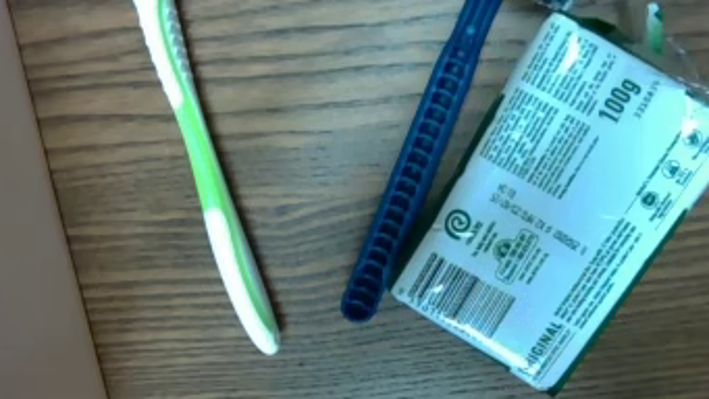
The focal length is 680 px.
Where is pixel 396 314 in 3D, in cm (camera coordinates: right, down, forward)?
(1.3, 3.6, 21.1)

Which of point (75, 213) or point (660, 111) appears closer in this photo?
point (660, 111)

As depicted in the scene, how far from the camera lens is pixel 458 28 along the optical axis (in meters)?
0.187

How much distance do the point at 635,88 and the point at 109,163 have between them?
156 millimetres

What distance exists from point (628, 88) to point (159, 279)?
153mm

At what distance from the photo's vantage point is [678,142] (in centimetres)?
16.0

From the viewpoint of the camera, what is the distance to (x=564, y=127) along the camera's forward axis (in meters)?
0.165

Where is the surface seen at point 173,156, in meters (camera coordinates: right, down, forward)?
(-0.056, -0.013, 0.214)

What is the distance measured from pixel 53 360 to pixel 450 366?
0.399ft

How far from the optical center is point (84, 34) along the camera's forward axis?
211mm

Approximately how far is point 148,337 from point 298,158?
8.0 centimetres

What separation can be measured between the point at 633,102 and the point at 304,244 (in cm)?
10.4

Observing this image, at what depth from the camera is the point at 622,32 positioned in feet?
0.606

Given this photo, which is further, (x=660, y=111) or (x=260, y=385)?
(x=260, y=385)

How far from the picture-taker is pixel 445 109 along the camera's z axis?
7.42 inches

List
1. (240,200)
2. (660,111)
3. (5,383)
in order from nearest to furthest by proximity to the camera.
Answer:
(660,111) < (5,383) < (240,200)

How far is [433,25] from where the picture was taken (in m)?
0.193

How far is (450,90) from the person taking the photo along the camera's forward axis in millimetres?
188

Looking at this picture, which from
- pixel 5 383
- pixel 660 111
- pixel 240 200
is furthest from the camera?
pixel 240 200

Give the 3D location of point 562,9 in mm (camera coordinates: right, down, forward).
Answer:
(56, -51, 181)

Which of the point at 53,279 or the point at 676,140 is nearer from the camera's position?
the point at 676,140

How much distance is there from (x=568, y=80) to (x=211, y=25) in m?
0.105

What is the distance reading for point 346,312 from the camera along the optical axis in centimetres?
20.5
